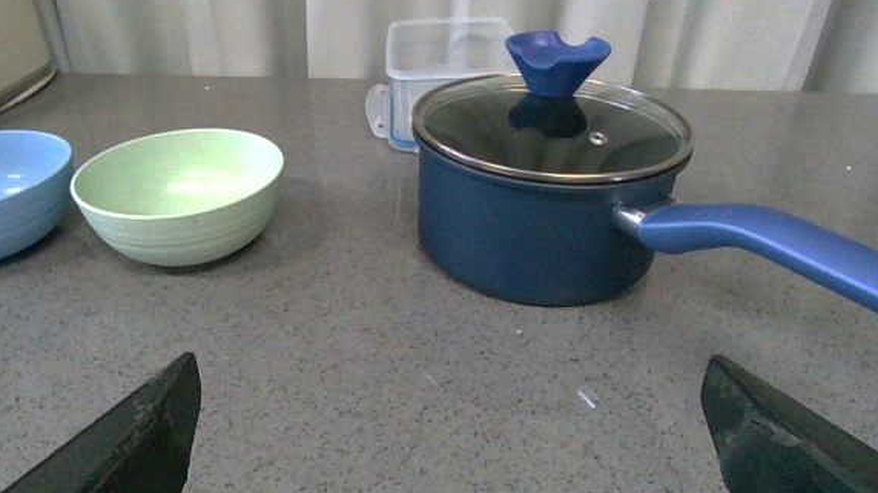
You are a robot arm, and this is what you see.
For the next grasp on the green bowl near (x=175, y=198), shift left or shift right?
left
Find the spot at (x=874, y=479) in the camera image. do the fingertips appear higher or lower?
higher
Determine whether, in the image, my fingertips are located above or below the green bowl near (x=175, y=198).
below
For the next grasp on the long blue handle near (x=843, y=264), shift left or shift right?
right
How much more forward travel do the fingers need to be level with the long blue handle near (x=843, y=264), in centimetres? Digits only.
12.2
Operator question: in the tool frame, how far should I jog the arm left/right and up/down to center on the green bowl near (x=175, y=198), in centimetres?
16.5 to the left, 13.3 down
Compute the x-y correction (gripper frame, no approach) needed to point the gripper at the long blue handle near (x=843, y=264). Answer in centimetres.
16.8 to the right, 5.8 down
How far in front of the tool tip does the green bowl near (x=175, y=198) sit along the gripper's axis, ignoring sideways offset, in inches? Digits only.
12.7
